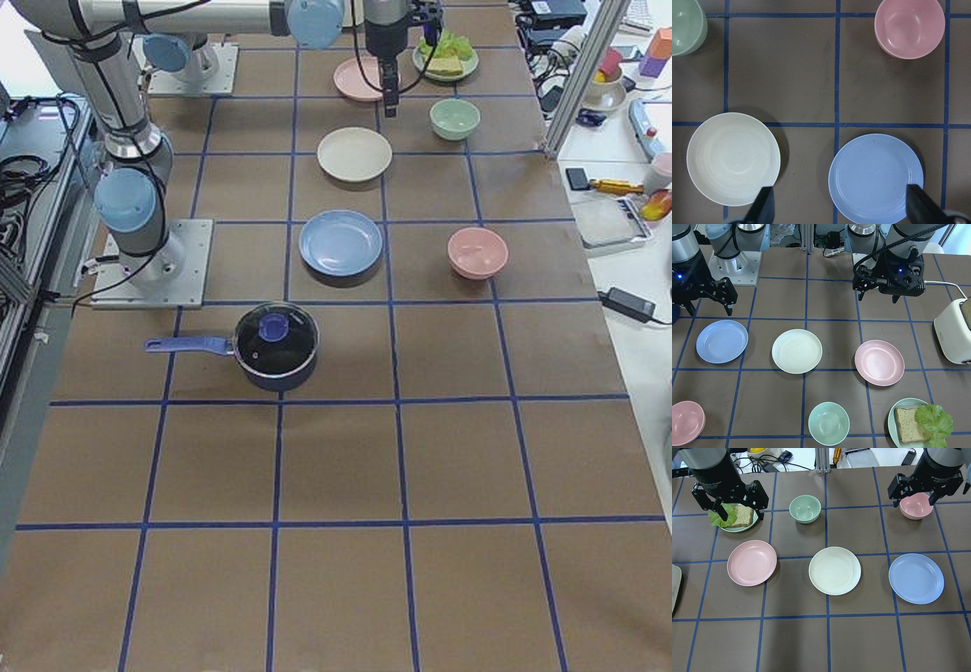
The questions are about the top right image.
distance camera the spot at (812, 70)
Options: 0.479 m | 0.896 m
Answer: 0.479 m
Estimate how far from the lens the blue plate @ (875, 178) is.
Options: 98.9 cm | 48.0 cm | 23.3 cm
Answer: 48.0 cm
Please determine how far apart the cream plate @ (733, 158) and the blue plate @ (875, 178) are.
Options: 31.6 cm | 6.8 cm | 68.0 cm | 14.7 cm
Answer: 31.6 cm
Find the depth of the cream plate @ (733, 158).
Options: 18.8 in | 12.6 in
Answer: 18.8 in
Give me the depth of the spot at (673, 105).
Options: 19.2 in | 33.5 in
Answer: 19.2 in
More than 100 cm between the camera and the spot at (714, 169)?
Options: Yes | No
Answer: No
